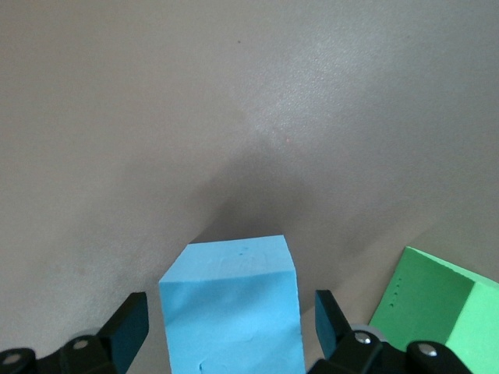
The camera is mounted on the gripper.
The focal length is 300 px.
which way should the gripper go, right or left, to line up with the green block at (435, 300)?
right
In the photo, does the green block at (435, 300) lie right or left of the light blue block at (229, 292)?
right
